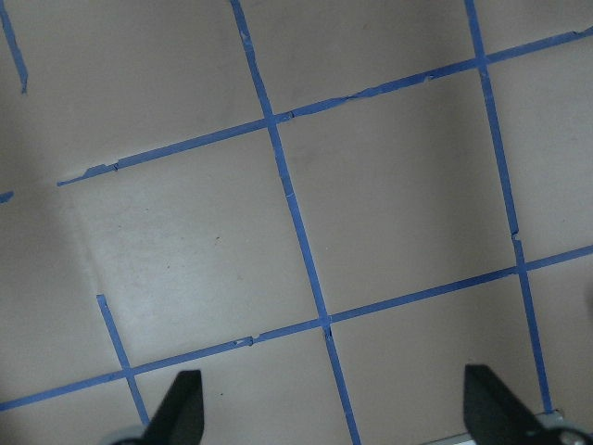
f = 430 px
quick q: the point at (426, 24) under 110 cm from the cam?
yep

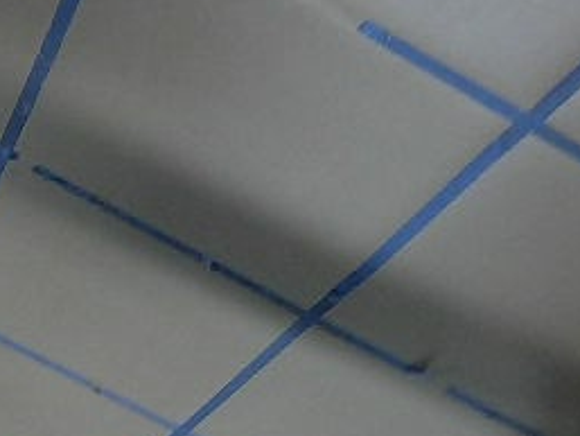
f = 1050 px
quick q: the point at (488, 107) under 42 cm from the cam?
nope

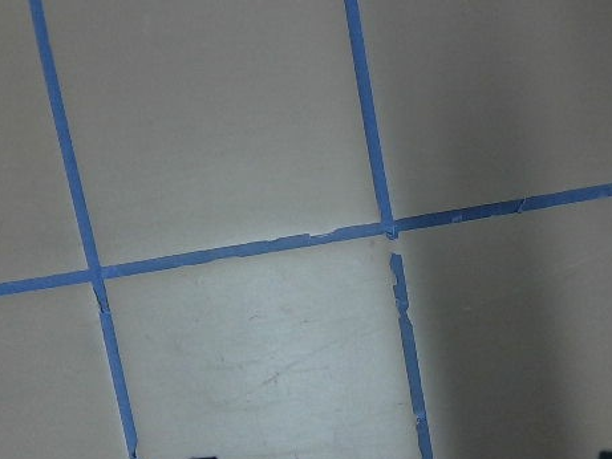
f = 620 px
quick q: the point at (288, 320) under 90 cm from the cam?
yep

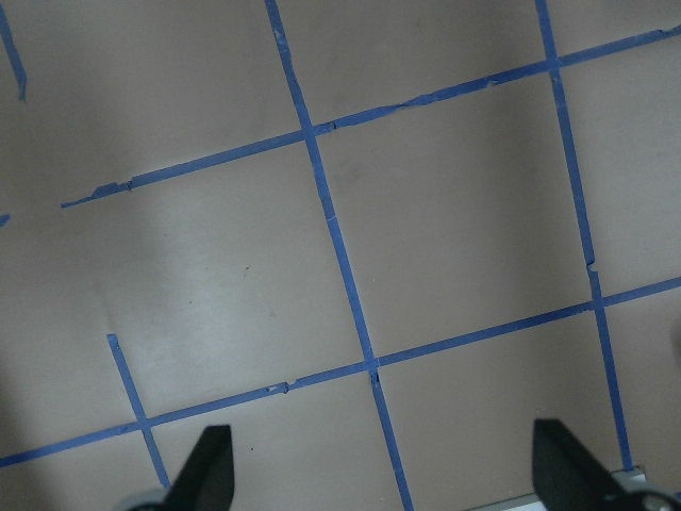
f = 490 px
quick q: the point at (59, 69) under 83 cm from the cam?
yep

